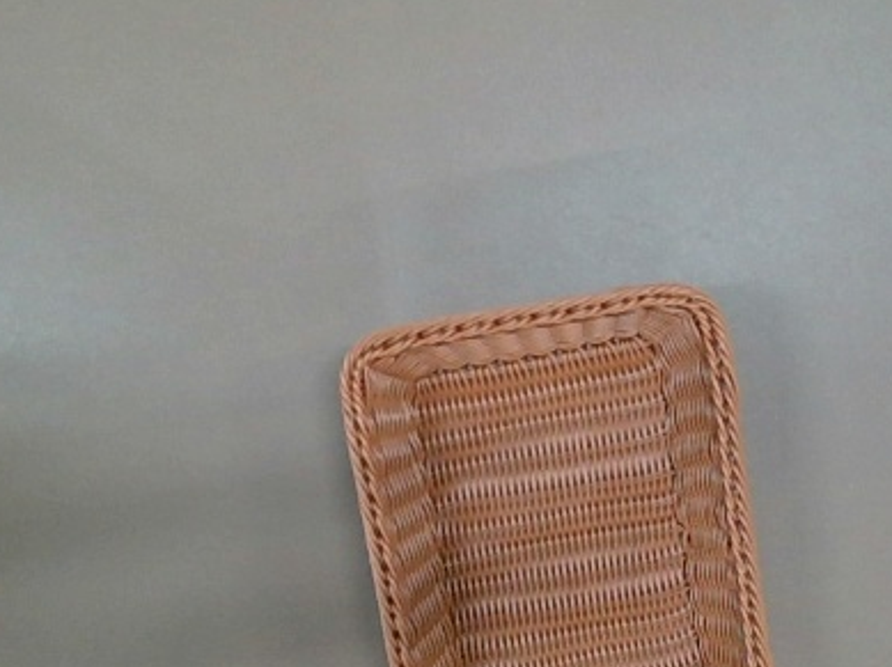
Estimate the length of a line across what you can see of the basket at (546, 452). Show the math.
True span ≈ 24.0 cm
Edge pixels: (380, 591), (751, 530)
Span in pixels = √((751 - 380)² + (591 - 530)²) = 376 px
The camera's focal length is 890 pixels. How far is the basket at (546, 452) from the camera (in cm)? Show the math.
Depth = focal length × true span / span in pixels = 890 × 24.0 / 376 = 56.8 cm
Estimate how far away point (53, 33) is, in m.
0.587
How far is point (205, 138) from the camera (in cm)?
59.5
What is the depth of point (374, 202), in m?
0.600
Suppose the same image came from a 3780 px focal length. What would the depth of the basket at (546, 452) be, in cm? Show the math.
Depth = focal length × true span / span in pixels = 3780 × 24.0 / 376 = 241.3 cm
